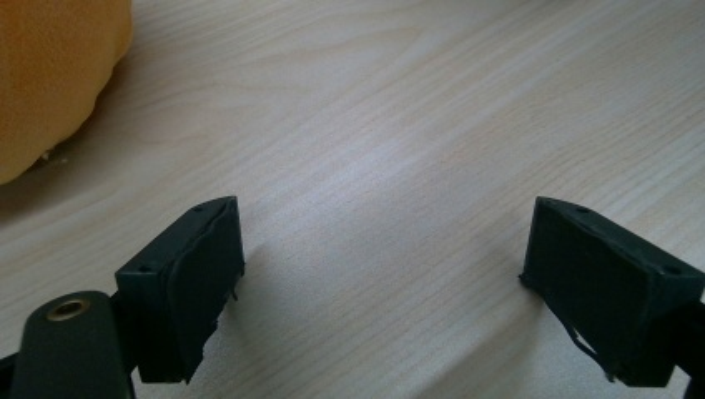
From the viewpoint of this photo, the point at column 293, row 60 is 14.6 centimetres away.
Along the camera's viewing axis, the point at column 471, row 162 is 12.3 centimetres out.
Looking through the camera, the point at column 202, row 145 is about 12.7 centimetres away.
